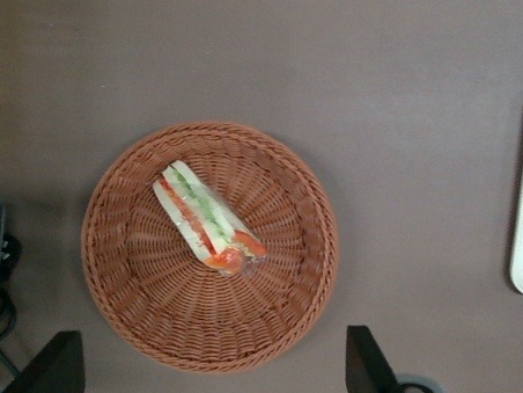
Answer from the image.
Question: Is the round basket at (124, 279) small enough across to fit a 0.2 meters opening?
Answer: No.

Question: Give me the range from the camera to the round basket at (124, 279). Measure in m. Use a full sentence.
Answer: The round basket at (124, 279) sits 0.546 meters from the camera.

